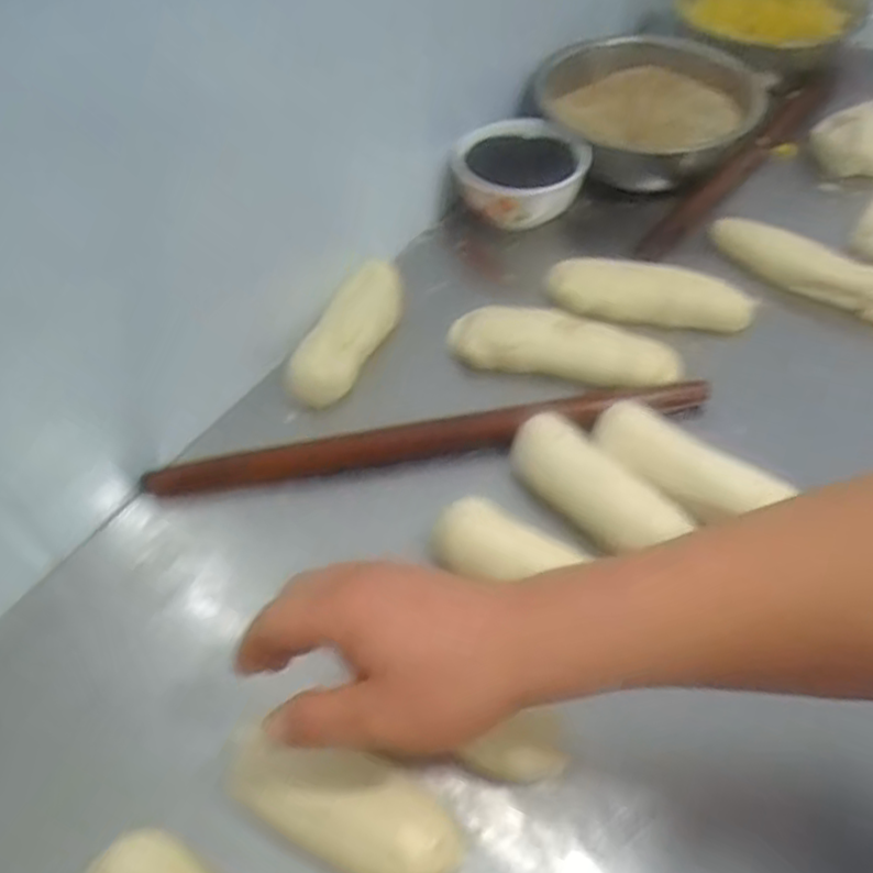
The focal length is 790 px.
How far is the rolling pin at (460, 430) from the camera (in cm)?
54.4
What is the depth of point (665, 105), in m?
0.741
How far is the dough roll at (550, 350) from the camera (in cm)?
59.4
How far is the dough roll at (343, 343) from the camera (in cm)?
60.6
